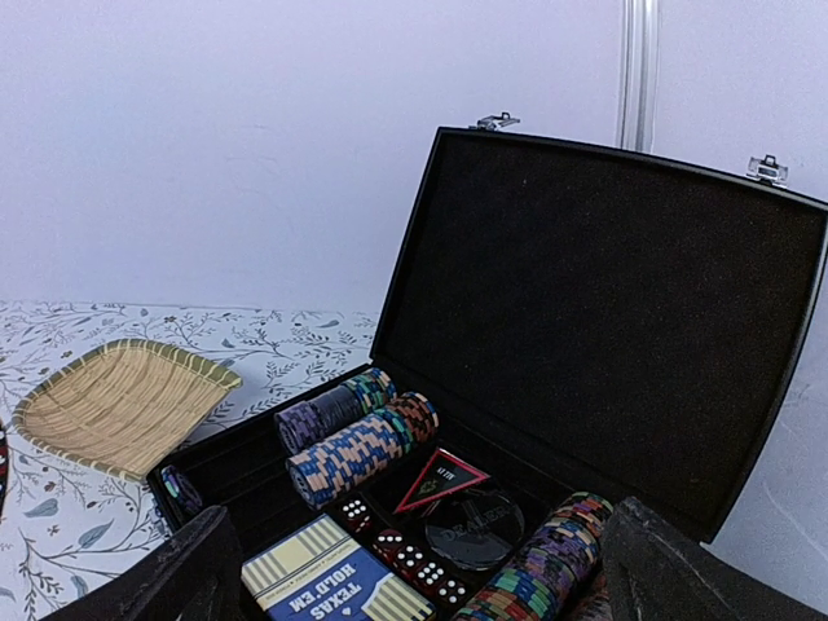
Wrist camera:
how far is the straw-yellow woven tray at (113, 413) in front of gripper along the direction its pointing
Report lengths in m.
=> ~0.191 m
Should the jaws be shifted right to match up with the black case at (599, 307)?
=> yes
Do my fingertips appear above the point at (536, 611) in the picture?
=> yes
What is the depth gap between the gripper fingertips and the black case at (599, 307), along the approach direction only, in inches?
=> ~6.6 in
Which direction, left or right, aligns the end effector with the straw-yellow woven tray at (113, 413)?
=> left
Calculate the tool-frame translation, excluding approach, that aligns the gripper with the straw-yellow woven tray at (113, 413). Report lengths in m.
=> 0.272 m to the left, 0.135 m down
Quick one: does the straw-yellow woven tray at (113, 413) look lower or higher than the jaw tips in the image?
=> higher
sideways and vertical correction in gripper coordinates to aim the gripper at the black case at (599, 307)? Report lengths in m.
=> 0.112 m to the right, 0.021 m down
